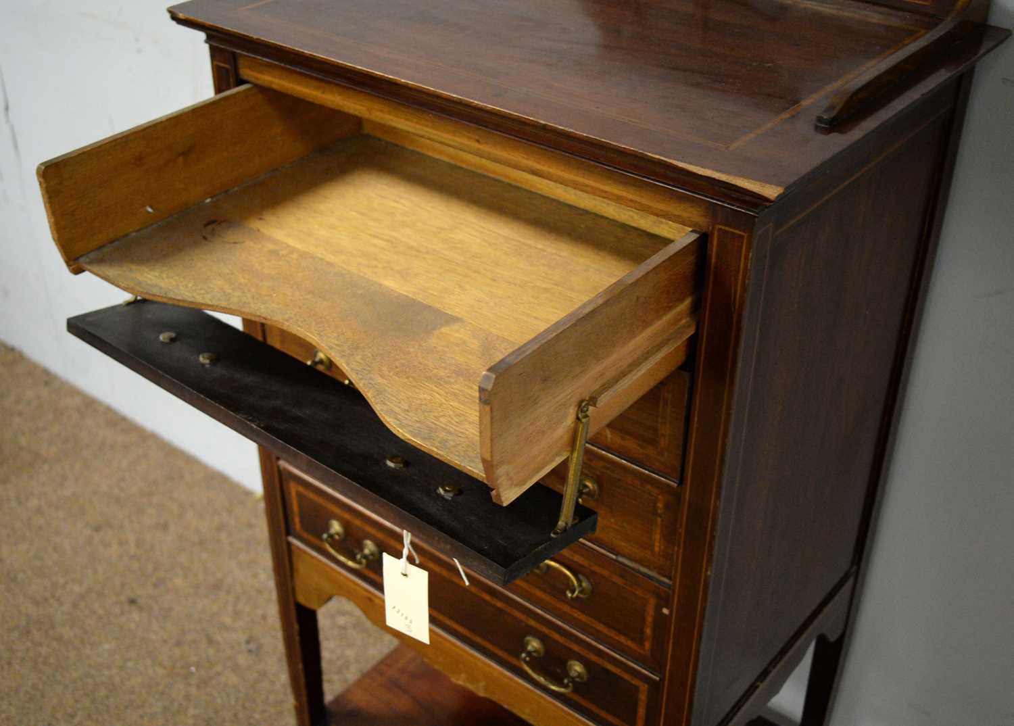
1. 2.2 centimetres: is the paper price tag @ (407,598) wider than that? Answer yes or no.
yes
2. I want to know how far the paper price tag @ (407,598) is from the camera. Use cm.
166.1 centimetres
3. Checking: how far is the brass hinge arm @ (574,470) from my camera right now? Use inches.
52.7 inches
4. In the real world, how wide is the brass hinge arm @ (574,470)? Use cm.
1.0 centimetres
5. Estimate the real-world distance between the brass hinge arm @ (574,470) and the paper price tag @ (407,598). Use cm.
38.1 centimetres
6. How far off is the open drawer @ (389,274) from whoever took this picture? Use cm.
154.4 centimetres
